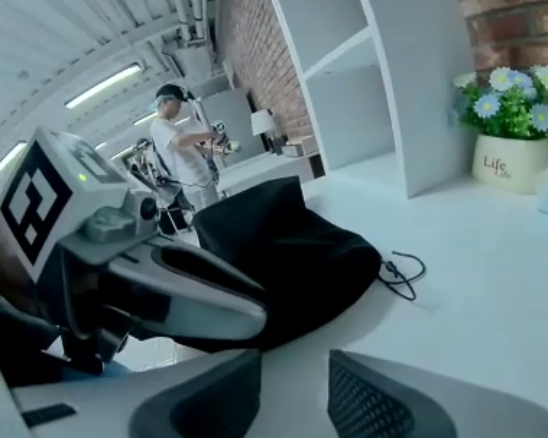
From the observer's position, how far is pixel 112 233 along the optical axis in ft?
0.38

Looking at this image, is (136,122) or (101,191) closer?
(101,191)

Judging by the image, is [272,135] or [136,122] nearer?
[272,135]

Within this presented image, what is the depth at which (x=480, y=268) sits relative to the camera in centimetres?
14.8

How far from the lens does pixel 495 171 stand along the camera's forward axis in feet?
0.76

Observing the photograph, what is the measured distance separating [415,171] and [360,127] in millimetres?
286

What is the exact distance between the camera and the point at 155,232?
168 mm

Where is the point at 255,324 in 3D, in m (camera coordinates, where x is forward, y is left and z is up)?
(0.126, 0.013, -0.065)

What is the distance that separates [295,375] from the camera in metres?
0.14

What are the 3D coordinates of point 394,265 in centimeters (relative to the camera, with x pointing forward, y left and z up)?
(20.1, -12.4, -4.7)

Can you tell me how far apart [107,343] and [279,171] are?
43.74 inches

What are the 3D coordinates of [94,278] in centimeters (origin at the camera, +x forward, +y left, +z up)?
(9.9, 9.8, -2.9)

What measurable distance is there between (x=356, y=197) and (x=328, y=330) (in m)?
0.27

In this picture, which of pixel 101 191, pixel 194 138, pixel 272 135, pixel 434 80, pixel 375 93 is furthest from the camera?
pixel 272 135

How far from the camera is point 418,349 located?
118 mm

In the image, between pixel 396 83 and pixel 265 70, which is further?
pixel 265 70

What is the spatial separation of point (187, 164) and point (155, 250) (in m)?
1.58

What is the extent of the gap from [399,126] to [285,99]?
1412 mm

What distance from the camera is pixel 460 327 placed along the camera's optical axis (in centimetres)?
11.5

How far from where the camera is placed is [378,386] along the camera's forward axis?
56 mm

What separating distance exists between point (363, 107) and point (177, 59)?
389.0 centimetres

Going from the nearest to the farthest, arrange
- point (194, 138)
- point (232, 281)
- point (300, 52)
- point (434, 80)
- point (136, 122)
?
point (232, 281) → point (434, 80) → point (300, 52) → point (194, 138) → point (136, 122)

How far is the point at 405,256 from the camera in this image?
0.20 meters
